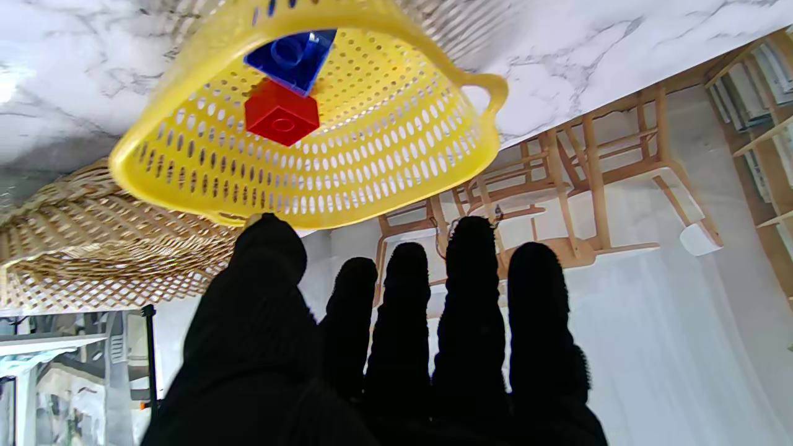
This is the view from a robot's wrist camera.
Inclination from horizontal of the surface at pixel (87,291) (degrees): 50°
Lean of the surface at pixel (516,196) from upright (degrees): 8°
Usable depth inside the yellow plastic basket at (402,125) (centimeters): 6.7 cm
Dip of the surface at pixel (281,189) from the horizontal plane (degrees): 74°
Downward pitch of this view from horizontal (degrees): 17°
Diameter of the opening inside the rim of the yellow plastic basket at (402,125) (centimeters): 16.9 cm
